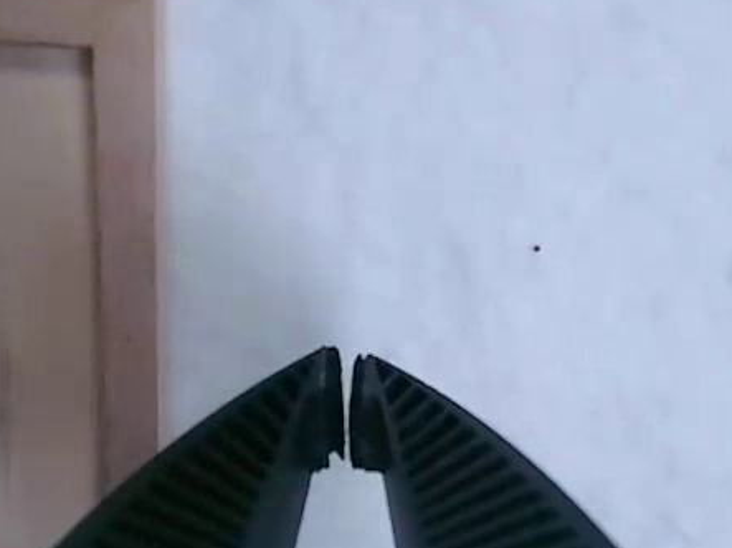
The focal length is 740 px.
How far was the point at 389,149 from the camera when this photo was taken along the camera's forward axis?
0.427ft

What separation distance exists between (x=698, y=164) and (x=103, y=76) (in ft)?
0.34

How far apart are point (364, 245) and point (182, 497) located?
58 mm

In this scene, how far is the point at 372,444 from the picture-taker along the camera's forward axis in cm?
11.7

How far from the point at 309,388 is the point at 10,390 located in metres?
0.06

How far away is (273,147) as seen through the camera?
0.425ft

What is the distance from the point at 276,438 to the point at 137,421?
0.136ft

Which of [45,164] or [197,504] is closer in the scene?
[197,504]

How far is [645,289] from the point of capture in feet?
0.44

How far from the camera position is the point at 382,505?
0.14 m

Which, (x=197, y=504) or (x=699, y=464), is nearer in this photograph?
(x=197, y=504)

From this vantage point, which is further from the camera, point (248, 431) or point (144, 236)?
point (144, 236)

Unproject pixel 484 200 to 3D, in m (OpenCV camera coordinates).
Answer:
(0.021, -0.013, 0.132)

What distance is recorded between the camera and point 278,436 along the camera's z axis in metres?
0.11

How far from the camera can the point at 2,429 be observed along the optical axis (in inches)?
5.39

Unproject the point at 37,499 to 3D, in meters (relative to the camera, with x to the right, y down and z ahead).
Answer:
(-0.060, 0.041, 0.139)

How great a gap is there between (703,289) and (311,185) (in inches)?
2.91

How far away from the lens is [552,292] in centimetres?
13.6

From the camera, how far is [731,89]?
0.13 metres

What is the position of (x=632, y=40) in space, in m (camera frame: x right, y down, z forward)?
(0.046, -0.040, 0.127)

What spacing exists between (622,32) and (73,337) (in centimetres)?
10.9
